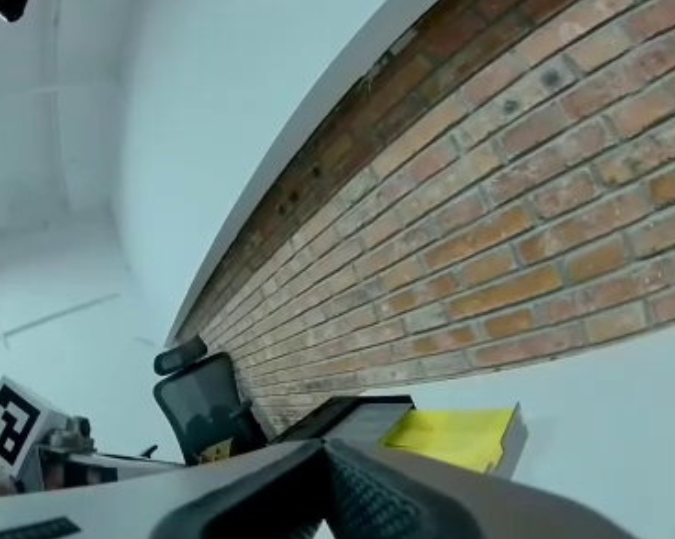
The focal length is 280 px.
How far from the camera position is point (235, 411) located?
42.51 inches

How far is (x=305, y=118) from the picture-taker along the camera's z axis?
1.881 feet

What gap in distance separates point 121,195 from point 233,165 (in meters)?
1.890

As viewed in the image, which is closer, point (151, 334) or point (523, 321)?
point (523, 321)

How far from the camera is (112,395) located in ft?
6.110

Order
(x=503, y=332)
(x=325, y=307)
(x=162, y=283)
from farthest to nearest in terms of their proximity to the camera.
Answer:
(x=162, y=283) > (x=325, y=307) > (x=503, y=332)

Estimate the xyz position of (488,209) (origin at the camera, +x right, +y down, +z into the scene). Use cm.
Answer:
(27.5, -11.2, 47.0)

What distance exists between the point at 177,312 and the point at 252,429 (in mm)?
865

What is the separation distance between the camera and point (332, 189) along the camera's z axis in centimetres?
70.3

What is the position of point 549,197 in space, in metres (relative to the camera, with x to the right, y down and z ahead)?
(0.350, -0.127, 0.395)

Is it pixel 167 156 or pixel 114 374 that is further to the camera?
pixel 114 374

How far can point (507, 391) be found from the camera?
0.425 m

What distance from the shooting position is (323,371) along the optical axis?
0.911 meters

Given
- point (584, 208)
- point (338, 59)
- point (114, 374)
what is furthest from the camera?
point (114, 374)

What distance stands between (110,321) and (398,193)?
2.784 metres

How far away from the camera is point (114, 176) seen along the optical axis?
196.4cm

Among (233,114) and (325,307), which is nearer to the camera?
(233,114)

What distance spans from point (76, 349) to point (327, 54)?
2874 mm

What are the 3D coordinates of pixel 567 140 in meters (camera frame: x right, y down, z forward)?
(0.364, -0.214, 0.354)

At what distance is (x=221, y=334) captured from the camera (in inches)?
58.90

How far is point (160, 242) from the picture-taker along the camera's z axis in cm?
139.4

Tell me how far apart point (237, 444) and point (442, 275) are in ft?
4.223

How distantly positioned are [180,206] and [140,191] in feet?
2.351
